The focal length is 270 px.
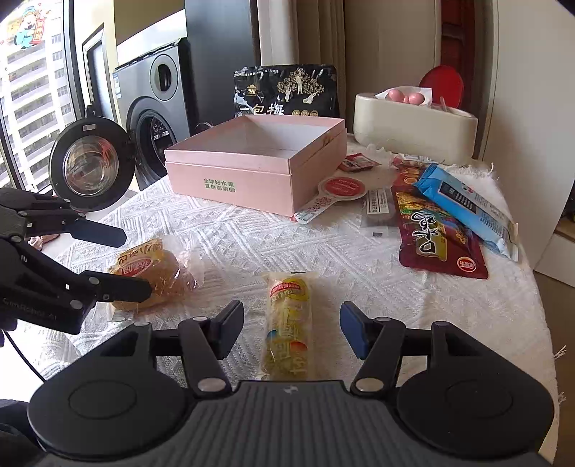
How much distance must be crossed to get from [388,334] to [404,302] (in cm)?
12.8

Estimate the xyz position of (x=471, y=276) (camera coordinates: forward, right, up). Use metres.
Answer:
(0.206, 0.167, -0.031)

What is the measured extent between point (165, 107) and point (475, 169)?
39.45 inches

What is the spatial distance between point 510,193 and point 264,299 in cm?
106.1

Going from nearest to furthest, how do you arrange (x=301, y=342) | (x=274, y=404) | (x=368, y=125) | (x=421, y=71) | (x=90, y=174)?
(x=274, y=404) → (x=301, y=342) → (x=368, y=125) → (x=421, y=71) → (x=90, y=174)

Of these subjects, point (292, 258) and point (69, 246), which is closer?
point (292, 258)

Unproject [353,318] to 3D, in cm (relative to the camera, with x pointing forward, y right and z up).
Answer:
(10.2, 2.5, -3.0)

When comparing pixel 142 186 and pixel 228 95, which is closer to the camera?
pixel 228 95

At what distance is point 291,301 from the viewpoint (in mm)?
171

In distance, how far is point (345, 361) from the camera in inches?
6.23

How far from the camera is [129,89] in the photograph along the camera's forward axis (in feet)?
2.904

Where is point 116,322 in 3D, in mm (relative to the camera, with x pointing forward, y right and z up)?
(184, -147, -67)

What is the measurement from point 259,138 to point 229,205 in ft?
0.672

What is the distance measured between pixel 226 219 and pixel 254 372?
181 millimetres

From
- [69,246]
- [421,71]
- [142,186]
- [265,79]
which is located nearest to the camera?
[69,246]

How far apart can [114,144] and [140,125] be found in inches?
7.28

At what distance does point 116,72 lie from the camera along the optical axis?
0.867 m

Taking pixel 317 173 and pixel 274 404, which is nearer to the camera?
pixel 274 404

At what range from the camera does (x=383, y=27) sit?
59.6 centimetres

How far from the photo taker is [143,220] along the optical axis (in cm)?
30.8

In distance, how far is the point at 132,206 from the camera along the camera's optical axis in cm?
34.3

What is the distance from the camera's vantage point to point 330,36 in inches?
22.85

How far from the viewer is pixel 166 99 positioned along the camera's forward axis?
31.87 inches
